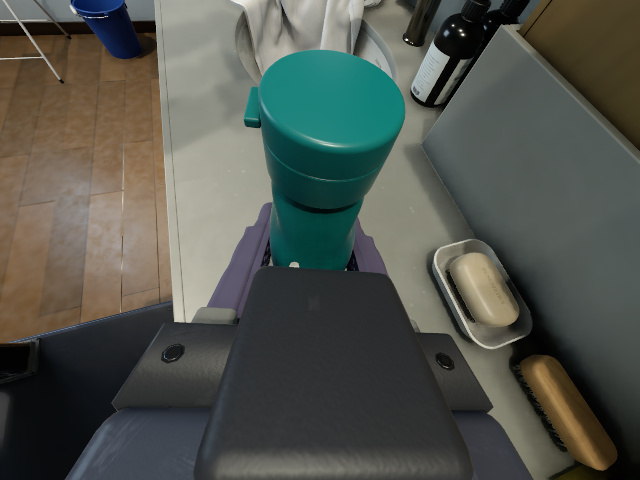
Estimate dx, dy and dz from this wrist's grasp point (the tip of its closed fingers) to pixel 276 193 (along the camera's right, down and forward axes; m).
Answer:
(-0.009, 0.000, -0.082)

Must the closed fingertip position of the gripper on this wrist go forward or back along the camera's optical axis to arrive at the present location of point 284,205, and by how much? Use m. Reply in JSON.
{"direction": "back", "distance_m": 0.083}

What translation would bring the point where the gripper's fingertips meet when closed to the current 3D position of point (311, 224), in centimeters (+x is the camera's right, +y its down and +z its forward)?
(0.4, 1.2, -8.3)

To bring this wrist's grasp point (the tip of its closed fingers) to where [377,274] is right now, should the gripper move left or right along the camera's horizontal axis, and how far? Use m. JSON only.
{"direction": "right", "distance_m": 0.021}

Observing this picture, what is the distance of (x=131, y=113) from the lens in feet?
4.600

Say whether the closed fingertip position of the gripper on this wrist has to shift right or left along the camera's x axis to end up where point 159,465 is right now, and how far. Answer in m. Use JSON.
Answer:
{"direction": "left", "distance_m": 0.018}

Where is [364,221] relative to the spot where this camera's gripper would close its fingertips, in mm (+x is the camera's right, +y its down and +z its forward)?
(70, -9, 152)

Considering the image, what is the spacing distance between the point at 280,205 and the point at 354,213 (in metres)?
0.029

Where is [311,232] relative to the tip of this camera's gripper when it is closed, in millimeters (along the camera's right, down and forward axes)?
(4, 14, -81)

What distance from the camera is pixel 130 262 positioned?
105.5 centimetres

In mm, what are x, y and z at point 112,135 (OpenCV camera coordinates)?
(-1210, -609, 1322)

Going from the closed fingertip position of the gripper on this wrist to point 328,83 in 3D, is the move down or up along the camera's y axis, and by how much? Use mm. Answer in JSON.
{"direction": "up", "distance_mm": 25}

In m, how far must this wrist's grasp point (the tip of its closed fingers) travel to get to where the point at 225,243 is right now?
0.162

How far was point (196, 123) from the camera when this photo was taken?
35.5cm

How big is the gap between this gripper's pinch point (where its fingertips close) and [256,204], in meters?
0.167

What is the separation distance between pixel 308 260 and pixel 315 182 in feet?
0.128

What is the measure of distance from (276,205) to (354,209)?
30mm

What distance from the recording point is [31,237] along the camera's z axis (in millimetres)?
1049

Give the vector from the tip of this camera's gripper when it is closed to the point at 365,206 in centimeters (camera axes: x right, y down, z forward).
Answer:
(7.4, -3.1, 16.2)

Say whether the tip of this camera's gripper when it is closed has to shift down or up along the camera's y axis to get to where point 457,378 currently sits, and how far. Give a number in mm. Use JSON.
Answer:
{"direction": "down", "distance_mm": 51}
